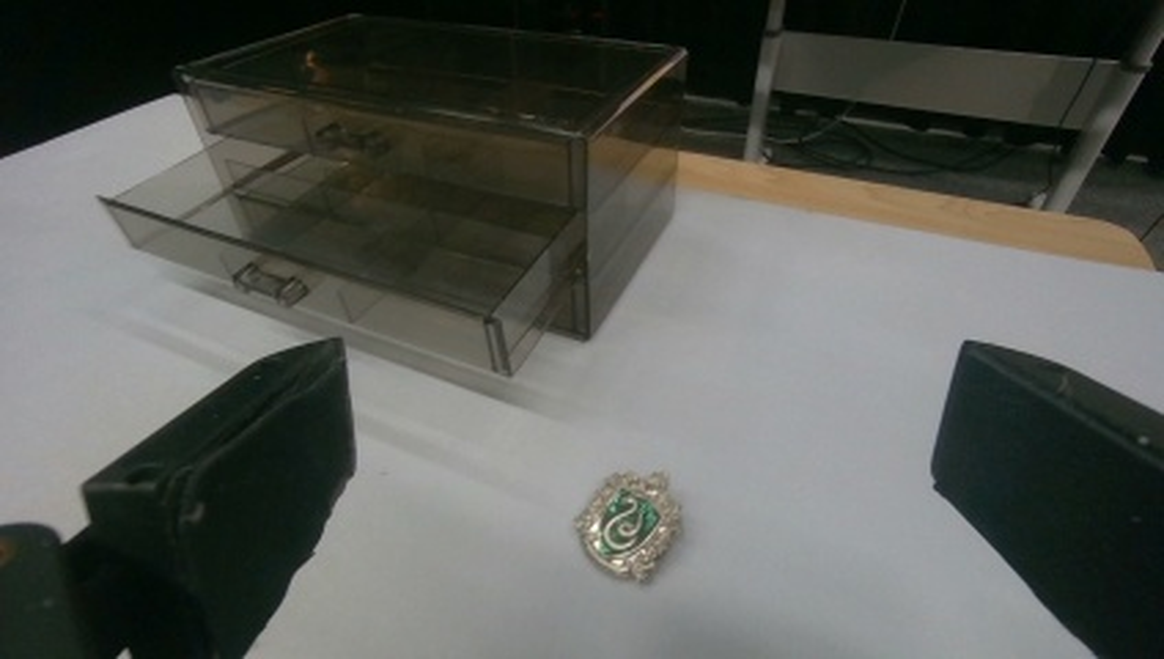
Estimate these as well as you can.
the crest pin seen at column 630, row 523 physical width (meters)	0.031
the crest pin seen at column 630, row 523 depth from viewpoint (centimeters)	20.8
